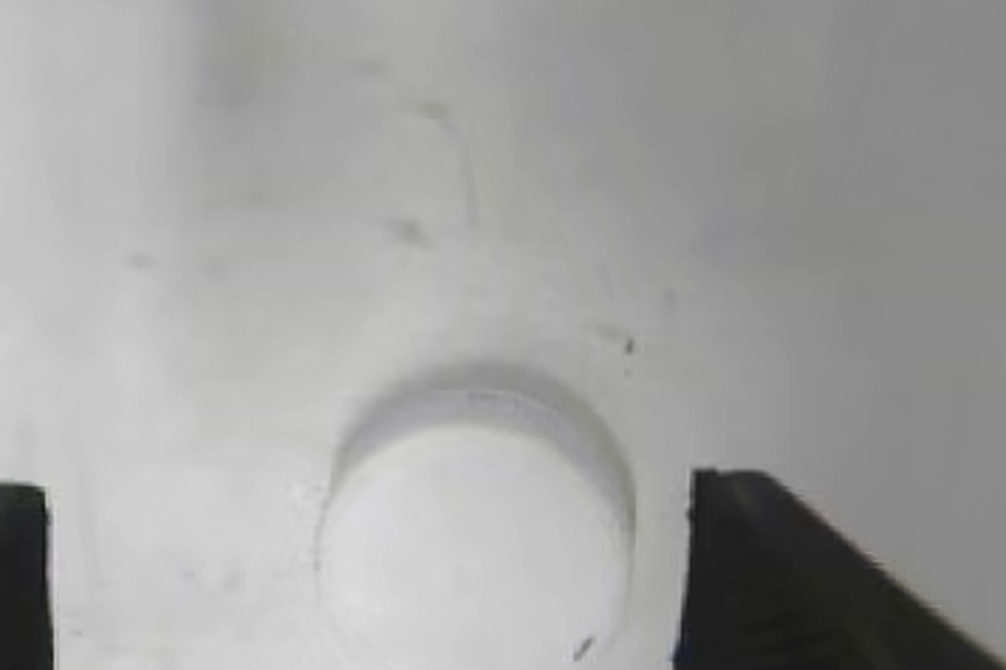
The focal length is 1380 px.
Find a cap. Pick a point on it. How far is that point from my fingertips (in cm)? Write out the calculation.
Where the fingertips would meet: pixel (368, 584), depth ≈ 12.1 cm
Cap: pixel (473, 535), depth ≈ 17.9 cm
Ahead = object depth - fingertip depth = 17.9 - 12.1 = 5.8 cm
Right of the fingertips ≈ 1.3 cm
Down from the fingertips ≈ 0.6 cm
Total distance = sqrt(ahead^2 + right^2 + down^2) = sqrt(5.8^2 + 1.3^2 + 0.6^2) = 6.0 cm
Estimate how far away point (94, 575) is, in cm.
19.4
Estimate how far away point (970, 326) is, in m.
0.168
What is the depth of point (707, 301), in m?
0.171
